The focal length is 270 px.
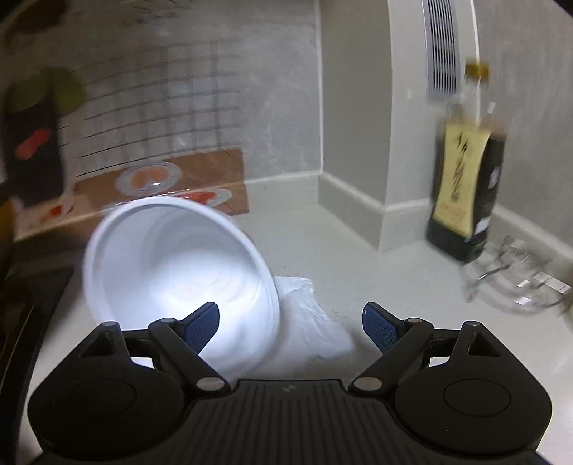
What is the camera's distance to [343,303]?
26.6cm

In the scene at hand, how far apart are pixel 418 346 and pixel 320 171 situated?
44.6cm

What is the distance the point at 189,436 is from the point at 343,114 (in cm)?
42.2

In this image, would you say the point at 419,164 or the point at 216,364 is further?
the point at 419,164

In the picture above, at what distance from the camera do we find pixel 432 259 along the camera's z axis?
1.064 feet

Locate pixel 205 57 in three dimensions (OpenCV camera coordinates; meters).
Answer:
(-0.135, -0.295, 0.335)

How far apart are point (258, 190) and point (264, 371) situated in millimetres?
333

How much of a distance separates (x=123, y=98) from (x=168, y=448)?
46.1 centimetres

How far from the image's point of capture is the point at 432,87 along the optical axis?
0.27 meters

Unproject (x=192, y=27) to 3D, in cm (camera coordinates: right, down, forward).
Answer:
(-15.6, -34.3, 30.0)

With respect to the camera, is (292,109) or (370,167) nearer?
(370,167)

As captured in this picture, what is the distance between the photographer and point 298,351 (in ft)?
0.70

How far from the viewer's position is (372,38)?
255 mm

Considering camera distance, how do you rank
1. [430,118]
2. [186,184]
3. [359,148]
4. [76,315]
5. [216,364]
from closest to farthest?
[216,364] < [76,315] < [430,118] < [359,148] < [186,184]

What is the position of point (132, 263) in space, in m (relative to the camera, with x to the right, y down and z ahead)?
(-0.117, 0.015, 0.172)

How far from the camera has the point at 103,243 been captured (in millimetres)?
150

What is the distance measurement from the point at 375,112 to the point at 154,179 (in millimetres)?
356

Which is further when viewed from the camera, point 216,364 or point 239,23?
point 239,23

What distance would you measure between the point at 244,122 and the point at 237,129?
15mm

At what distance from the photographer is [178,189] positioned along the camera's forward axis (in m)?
0.42

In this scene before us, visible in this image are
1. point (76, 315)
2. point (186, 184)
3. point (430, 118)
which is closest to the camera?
point (76, 315)

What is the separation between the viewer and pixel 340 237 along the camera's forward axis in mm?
385

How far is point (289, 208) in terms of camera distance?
484mm
